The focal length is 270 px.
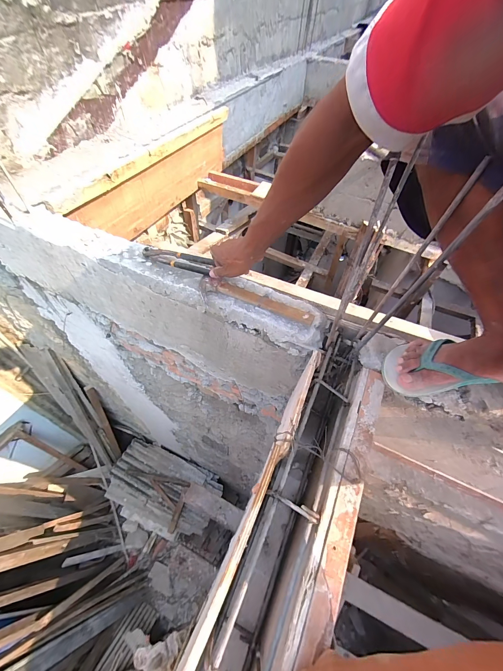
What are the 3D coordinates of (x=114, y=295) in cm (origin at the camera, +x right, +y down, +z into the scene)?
(-40.1, -11.8, 79.5)

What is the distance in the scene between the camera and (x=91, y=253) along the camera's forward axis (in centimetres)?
71.0

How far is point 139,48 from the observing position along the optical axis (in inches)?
45.88

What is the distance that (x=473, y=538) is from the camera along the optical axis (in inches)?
39.33

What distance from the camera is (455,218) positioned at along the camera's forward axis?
15.39 inches

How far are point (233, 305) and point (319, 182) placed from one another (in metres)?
0.31

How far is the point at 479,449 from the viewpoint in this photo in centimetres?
58.2

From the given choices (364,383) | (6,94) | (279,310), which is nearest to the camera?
(364,383)

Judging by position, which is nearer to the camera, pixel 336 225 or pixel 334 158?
pixel 334 158

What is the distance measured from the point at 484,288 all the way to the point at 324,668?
0.54m

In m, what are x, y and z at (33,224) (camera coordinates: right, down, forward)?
(-0.600, -0.305, 0.748)

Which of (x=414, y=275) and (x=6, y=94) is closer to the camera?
(x=6, y=94)

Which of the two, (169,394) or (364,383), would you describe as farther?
(169,394)

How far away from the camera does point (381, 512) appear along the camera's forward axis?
4.157 ft

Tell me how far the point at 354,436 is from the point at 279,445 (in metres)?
0.13

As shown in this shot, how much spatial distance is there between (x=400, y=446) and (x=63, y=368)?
231.7 centimetres

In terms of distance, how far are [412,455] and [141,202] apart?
1.41m

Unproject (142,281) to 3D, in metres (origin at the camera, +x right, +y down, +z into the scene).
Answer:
(-0.276, -0.135, 0.684)

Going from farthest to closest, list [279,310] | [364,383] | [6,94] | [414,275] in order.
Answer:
[414,275] → [6,94] → [279,310] → [364,383]

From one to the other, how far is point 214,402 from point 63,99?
4.184ft

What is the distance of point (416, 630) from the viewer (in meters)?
1.43

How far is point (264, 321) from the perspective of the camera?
59.9 centimetres

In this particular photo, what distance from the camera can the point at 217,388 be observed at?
1.06 meters
